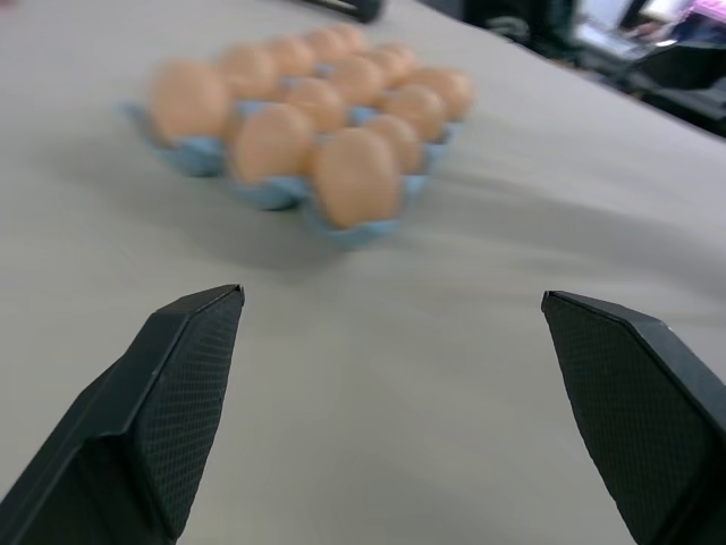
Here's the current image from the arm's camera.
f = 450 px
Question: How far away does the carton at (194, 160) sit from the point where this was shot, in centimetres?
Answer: 21.6 cm

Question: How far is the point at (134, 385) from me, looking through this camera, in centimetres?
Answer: 6.1 cm

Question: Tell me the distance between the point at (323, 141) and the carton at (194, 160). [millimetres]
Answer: 66 mm

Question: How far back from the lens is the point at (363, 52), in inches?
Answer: 12.4 in

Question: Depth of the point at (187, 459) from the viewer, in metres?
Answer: 0.071 m

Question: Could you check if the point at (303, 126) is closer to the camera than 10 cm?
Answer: Nope

